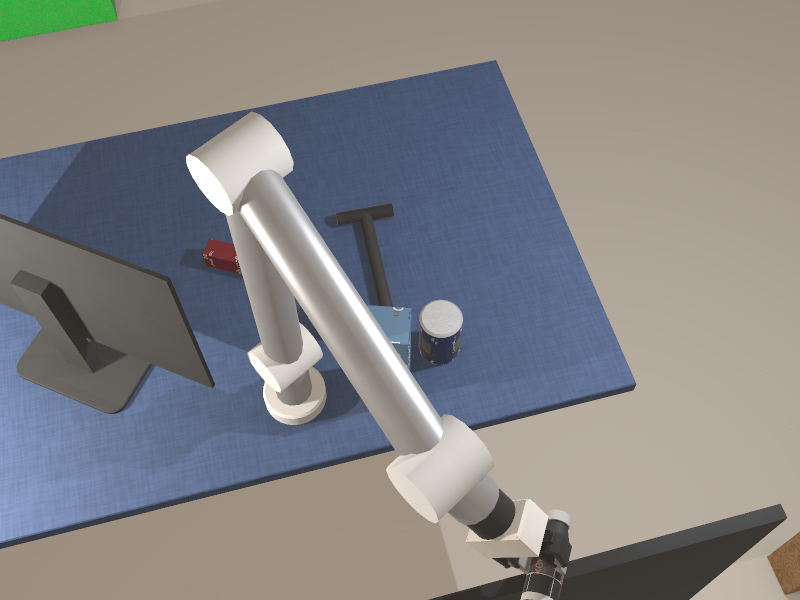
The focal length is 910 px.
- the can at <440, 331> depth from viewpoint (cm): 153
- the hammer at <371, 244> depth from viewpoint (cm): 172
- the monitor at <97, 311> depth from viewpoint (cm): 141
- the surface at <548, 438> depth from viewpoint (cm): 254
